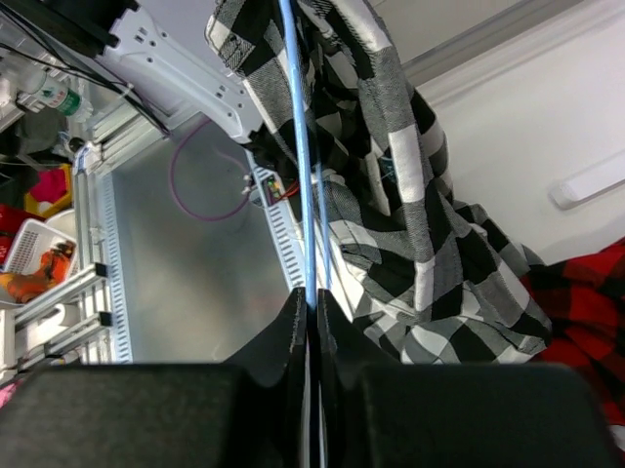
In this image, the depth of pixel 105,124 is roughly 935 mm.
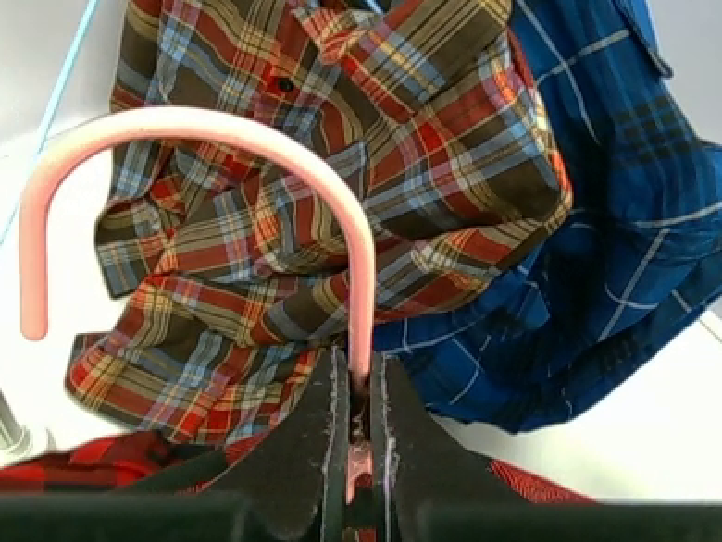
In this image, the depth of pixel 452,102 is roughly 398 mm.
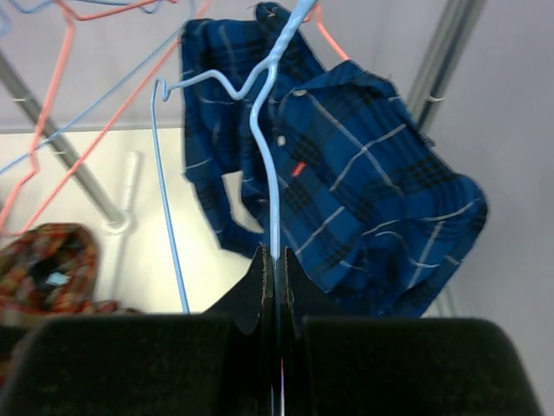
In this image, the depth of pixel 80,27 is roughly 638 mm.
